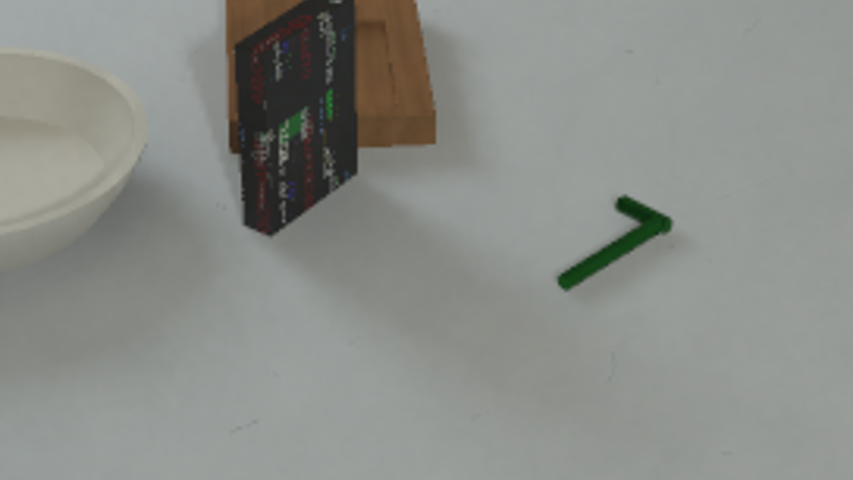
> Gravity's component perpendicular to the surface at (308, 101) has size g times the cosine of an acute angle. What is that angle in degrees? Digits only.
90
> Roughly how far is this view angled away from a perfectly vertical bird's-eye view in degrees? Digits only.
56
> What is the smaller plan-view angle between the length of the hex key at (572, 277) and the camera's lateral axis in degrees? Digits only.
46
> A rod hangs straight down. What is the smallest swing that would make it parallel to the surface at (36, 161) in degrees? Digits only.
90
